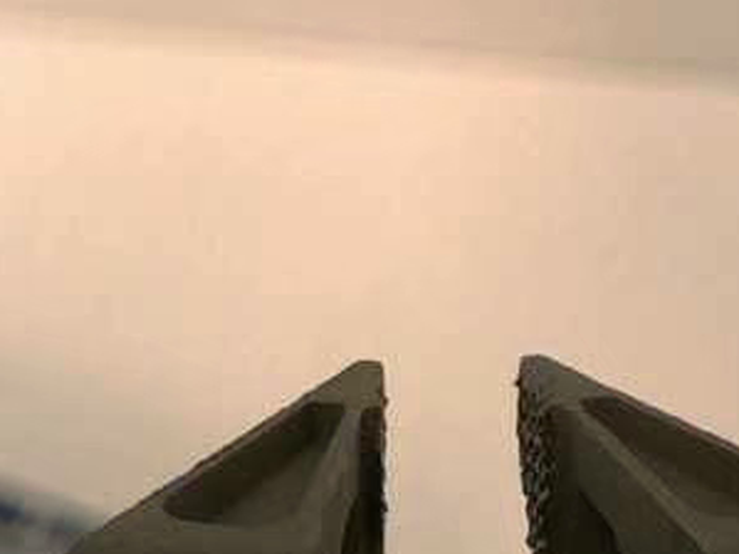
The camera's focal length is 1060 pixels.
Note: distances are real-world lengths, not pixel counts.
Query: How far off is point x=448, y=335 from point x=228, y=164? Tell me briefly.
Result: 6.9 in
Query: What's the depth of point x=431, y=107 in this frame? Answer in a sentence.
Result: I'd say 24.2 in.
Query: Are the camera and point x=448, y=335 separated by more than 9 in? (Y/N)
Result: Y
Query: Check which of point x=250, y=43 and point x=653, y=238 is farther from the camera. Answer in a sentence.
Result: The farther one is point x=250, y=43.
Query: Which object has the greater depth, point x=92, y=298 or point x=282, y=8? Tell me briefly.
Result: Probably point x=282, y=8.
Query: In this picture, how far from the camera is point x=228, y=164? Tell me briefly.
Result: Estimated at 23.8 in.
